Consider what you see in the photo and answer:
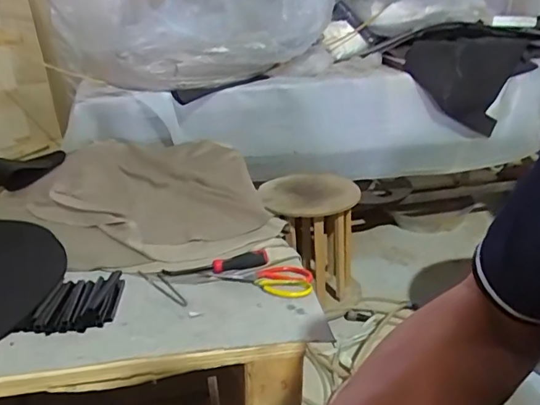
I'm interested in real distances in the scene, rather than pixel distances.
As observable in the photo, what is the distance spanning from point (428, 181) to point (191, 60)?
92.8 centimetres

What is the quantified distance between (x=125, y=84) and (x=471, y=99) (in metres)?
1.095

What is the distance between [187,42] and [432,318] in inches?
45.01

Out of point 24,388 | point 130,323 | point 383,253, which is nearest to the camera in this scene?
point 24,388

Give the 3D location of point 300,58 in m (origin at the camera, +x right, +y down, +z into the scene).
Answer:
(0.094, -0.436, 1.491)

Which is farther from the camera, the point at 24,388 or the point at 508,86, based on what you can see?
the point at 508,86

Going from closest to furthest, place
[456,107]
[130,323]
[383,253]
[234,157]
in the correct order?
[130,323]
[234,157]
[456,107]
[383,253]

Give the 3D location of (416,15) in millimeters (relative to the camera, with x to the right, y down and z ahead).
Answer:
(479, -611, 1603)

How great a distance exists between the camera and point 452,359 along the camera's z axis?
0.366 m

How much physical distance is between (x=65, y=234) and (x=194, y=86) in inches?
23.96

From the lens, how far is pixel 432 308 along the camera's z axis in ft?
1.343

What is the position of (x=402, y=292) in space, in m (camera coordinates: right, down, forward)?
(0.429, 0.290, 1.588)

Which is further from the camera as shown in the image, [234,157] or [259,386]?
[234,157]

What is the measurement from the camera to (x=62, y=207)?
3.594ft

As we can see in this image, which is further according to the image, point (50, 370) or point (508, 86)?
point (508, 86)

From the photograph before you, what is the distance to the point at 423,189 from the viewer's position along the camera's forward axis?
1.776 meters

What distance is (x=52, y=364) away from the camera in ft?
2.227

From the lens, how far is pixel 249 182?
1361 millimetres

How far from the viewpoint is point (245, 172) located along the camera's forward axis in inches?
53.84

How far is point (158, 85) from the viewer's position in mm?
1410

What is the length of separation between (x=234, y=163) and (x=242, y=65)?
31.2cm

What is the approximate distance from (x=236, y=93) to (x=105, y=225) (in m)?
0.641

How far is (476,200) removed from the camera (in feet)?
6.536
